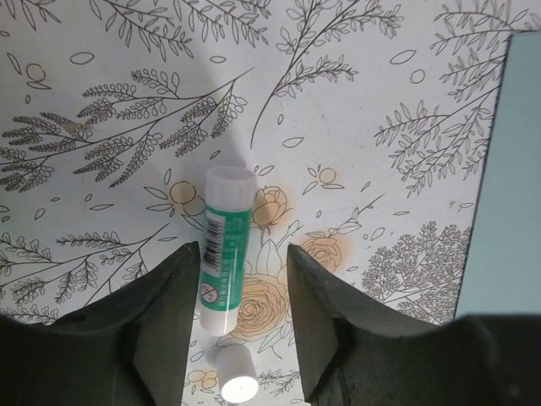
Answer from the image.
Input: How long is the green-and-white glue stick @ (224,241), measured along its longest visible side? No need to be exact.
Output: 8 centimeters end to end.
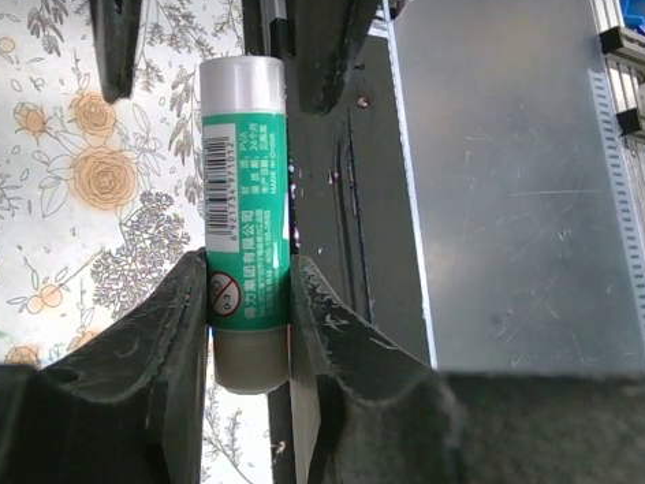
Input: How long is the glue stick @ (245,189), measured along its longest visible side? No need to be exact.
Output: 7 centimeters end to end.
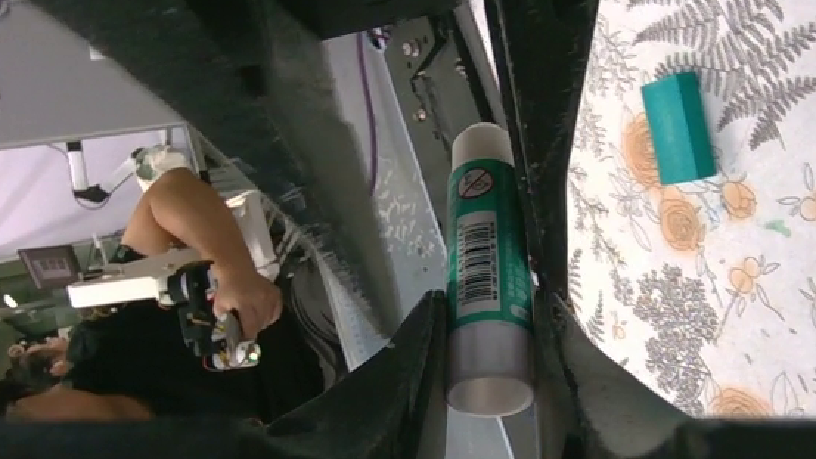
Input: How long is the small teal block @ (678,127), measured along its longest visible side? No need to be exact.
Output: 5 centimeters end to end.
